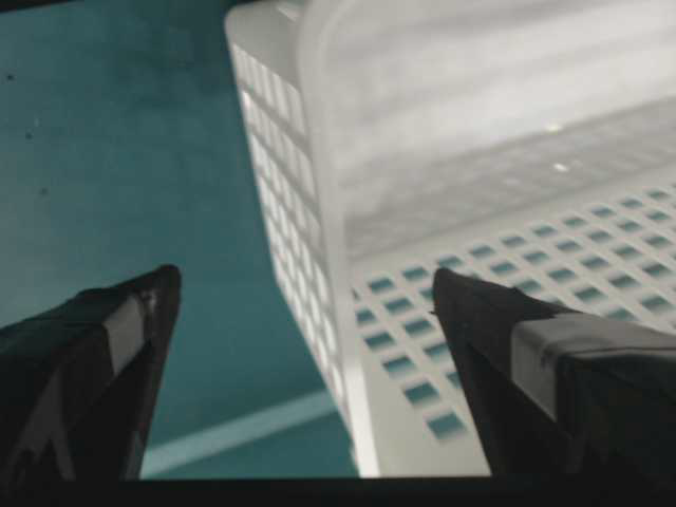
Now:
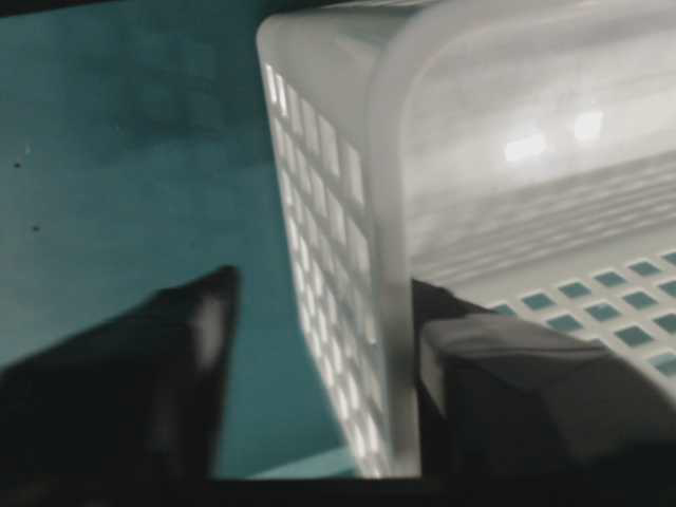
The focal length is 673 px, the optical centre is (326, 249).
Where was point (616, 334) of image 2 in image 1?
[546, 267]
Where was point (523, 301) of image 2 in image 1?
[468, 249]
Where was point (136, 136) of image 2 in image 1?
[127, 110]
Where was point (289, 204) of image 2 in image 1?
[258, 164]
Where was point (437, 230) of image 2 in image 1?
[391, 191]
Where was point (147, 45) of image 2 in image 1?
[134, 32]
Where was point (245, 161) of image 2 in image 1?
[220, 130]
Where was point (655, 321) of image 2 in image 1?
[579, 256]
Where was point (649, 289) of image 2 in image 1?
[576, 233]
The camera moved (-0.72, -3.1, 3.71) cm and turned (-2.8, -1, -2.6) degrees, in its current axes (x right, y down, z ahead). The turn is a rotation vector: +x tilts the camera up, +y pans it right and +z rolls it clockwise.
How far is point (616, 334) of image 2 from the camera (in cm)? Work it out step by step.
Match in image 1: (546, 267)
Lens distortion: small
Without the rotation = (546, 267) rotated by (2.8, 1, 2.6) degrees = (559, 244)
Parallax in y = 244 - 334 = -90 px
Pixels from centre = 244 - 249 = -5 px
Depth = (focal length × move down - pixels from centre × move ahead) / parallax = (673 × (-3.1) - (-5) × 3.71) / (-90) = (-2086.3 - (-18.55)) / (-90) = -2067.75 / (-90) = 23.0 cm
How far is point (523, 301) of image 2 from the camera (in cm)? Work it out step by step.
Match in image 1: (468, 249)
Lens distortion: small
Without the rotation = (468, 249) rotated by (2.8, 1, 2.6) degrees = (481, 223)
Parallax in y = 223 - 301 = -78 px
Pixels from centre = 223 - 249 = -26 px
Depth = (focal length × move down - pixels from centre × move ahead) / parallax = (673 × (-3.1) - (-26) × 3.71) / (-78) = (-2086.3 - (-96.46)) / (-78) = -1989.84 / (-78) = 25.5 cm
